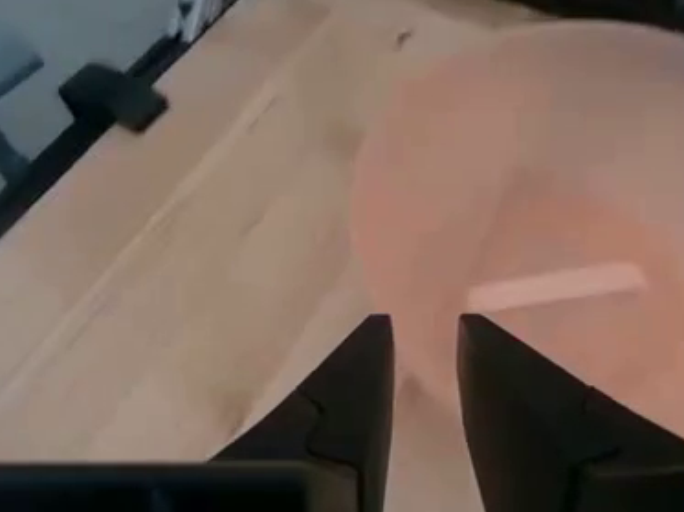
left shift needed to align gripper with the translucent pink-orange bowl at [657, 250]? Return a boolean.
false

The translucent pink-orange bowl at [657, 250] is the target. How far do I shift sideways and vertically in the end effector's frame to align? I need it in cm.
right by 11cm and down by 4cm

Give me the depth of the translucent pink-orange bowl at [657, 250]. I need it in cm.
roughly 26cm

